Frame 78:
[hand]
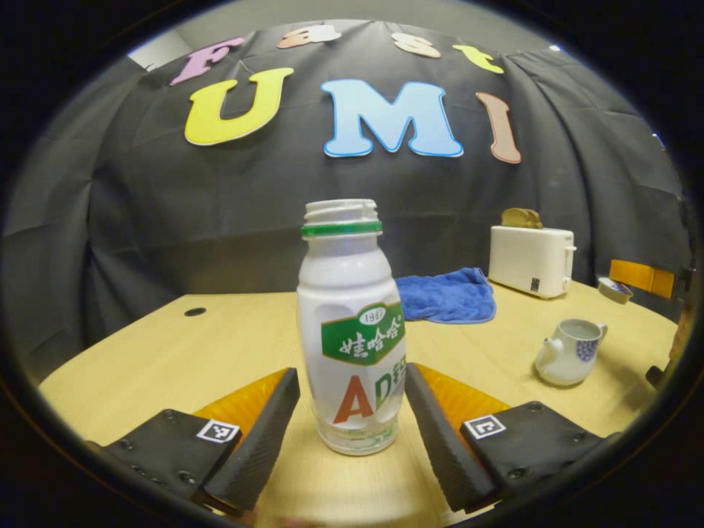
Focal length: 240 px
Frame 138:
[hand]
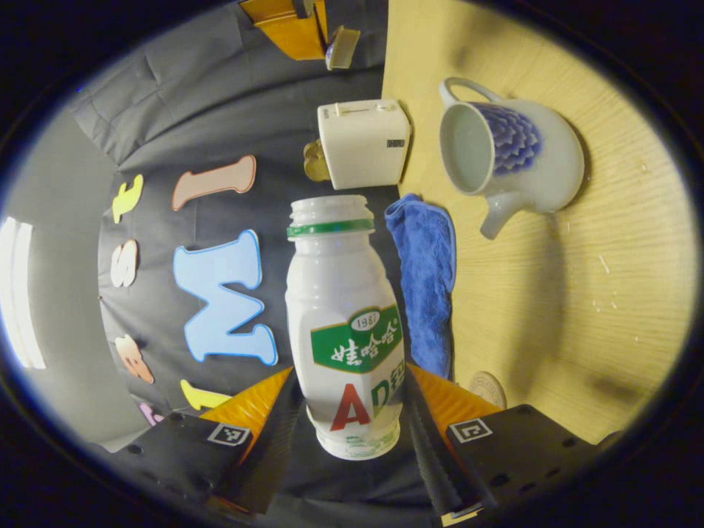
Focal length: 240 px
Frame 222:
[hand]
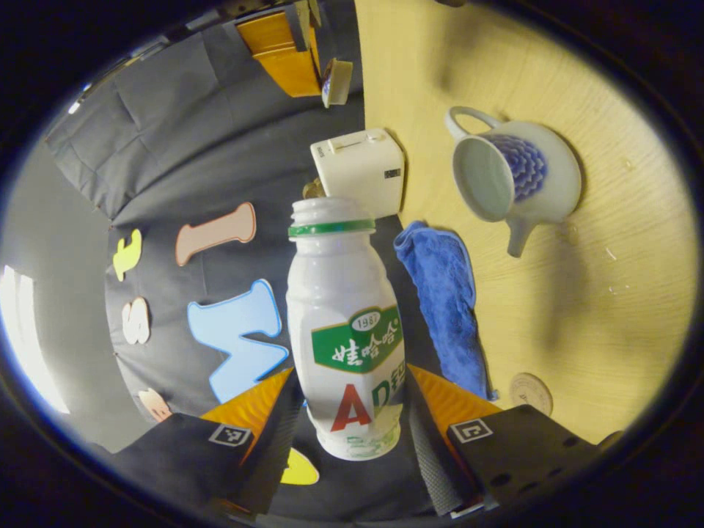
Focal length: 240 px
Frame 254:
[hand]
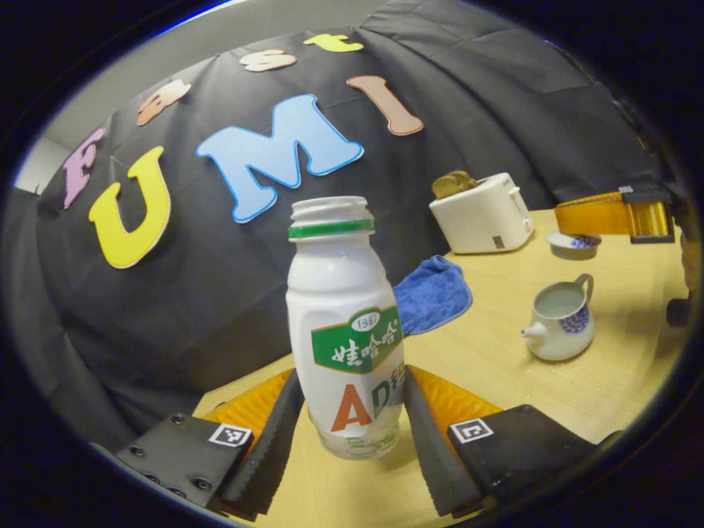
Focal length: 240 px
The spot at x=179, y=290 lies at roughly 20 inches from the camera.
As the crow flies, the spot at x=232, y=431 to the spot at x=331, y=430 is 2 inches.
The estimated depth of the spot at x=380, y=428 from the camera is 4 inches.
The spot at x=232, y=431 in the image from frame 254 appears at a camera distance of 2 inches.
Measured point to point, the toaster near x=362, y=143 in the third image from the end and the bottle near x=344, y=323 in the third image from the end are 14 inches apart.
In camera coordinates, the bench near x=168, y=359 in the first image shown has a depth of 11 inches.
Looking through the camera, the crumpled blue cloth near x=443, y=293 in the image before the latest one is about 15 inches away.
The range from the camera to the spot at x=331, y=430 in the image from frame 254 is 4 inches.
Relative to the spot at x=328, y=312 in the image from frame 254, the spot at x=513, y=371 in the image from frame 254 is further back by 4 inches.
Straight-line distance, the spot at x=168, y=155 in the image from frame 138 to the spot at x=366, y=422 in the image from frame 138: 44 inches.
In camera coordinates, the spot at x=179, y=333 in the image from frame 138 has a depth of 24 inches.
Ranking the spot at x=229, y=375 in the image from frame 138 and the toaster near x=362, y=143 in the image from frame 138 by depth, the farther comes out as the spot at x=229, y=375 in the image from frame 138.
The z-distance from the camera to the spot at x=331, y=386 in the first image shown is 4 inches.
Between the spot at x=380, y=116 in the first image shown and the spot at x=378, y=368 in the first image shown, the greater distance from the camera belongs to the spot at x=380, y=116 in the first image shown.
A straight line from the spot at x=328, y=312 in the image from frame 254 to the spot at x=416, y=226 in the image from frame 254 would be 23 inches long.
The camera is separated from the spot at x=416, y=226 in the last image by 25 inches.
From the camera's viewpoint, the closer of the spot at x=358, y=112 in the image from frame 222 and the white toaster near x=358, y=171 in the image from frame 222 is the white toaster near x=358, y=171 in the image from frame 222.
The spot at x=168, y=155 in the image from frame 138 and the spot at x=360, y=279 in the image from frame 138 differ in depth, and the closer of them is the spot at x=360, y=279 in the image from frame 138.
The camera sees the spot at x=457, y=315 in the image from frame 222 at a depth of 14 inches.
